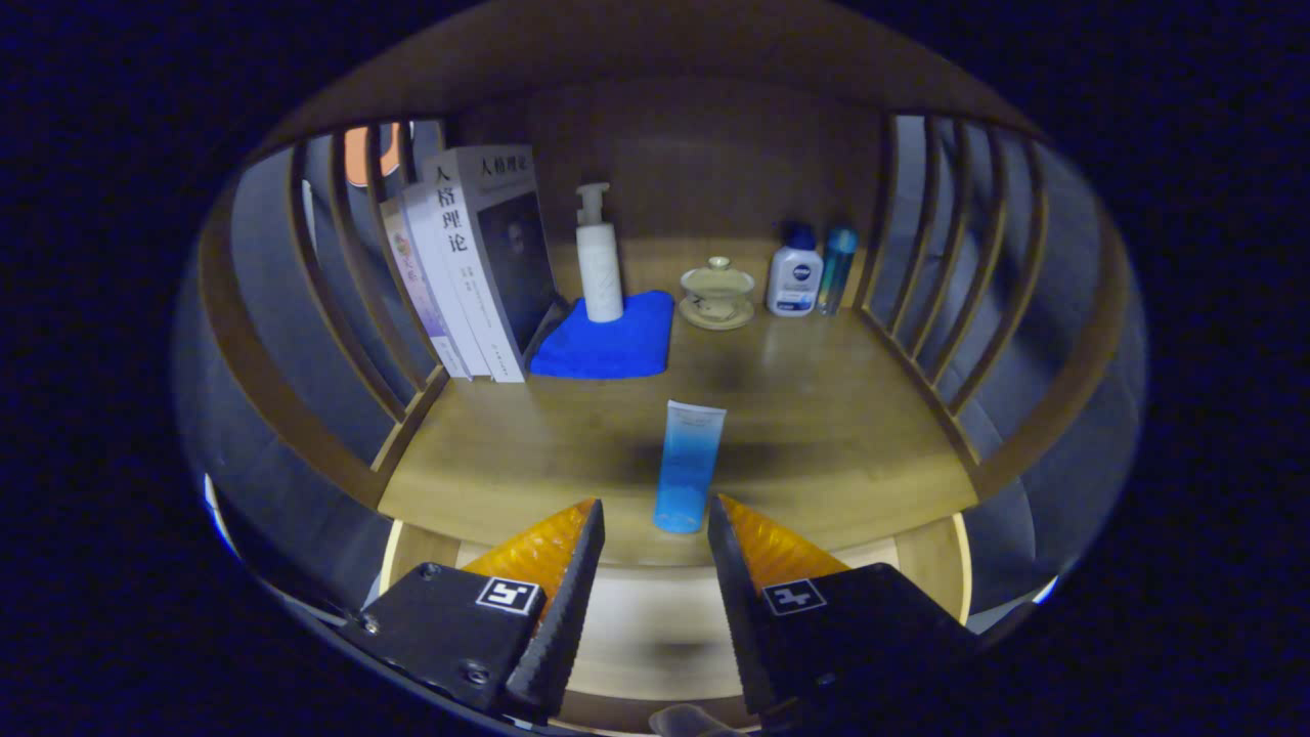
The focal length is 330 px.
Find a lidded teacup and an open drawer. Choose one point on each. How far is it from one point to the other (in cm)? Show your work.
Lidded teacup: pixel (717, 290), depth: about 32.7 cm
Open drawer: pixel (655, 614), depth: about 16.8 cm
Offset in the image plane: about 29.8 cm
Depth offset = 32.7 - 16.8 = 15.9 cm
Straight-line distance = sqrt(offset in the image plane^2 + depth offset^2) = sqrt(29.8^2 + 15.9^2) = 33.8 cm
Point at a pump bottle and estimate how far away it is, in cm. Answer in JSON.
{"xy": [600, 256], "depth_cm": 32.2}
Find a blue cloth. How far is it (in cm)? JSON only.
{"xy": [609, 343], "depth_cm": 32.5}
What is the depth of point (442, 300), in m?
0.236
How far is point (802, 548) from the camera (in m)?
0.091
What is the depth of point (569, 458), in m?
0.237
